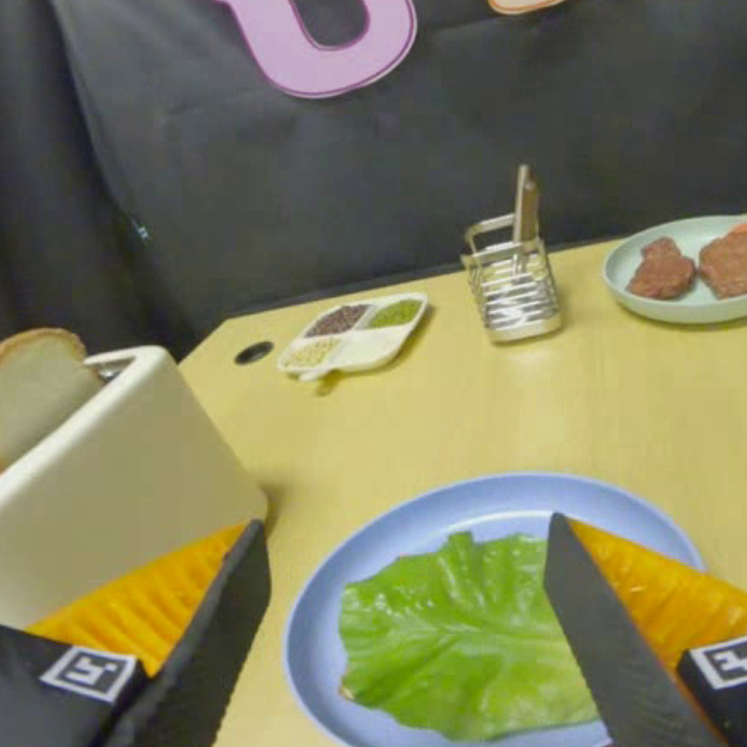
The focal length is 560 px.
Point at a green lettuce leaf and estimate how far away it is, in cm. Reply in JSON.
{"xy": [464, 670], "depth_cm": 20.6}
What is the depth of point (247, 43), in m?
0.760
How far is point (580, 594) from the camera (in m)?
0.112
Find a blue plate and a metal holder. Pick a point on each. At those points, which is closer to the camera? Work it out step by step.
Blue plate: at (488, 508), depth ≈ 31.0 cm
Metal holder: at (510, 269), depth ≈ 53.2 cm
Depths: 31.0 < 53.2
Closer to the camera: blue plate
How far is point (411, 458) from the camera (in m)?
0.418
